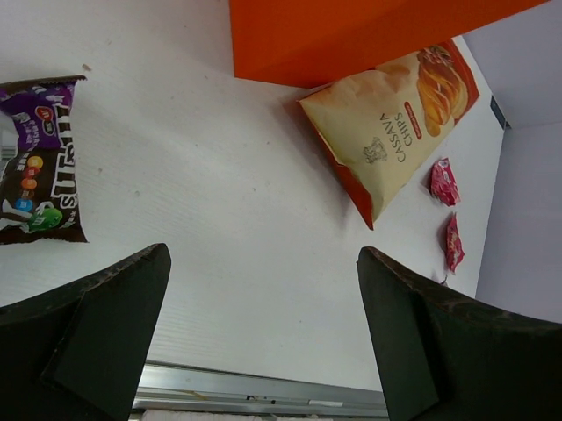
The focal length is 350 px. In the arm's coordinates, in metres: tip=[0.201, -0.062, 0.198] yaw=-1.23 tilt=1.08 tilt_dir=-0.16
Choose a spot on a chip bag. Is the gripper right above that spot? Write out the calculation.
Chip bag: at (383, 117)
Spot straight below the gripper: (121, 234)
Offset right in the picture ≈ 0.254 m
Offset up in the picture ≈ 0.125 m
Picture right, in the arm's axes = (cos(yaw), sin(yaw)) = (cos(-1.23), sin(-1.23)) = (0.334, -0.942)
Picture up, in the arm's axes = (-sin(yaw), cos(yaw)) = (0.942, 0.334)
Move = offset right × picture right + offset up × picture up = 0.254 × (0.334, -0.942) + 0.125 × (0.942, 0.334) = (0.203, -0.198) m
Goal = tip + move = (0.201, -0.062) + (0.203, -0.198) = (0.404, -0.260) m
Distance to move = √(0.203² + (-0.198)²) = 0.284 m
Lined up (within 0.02 m)? 0.284 ≥ 0.02, so no
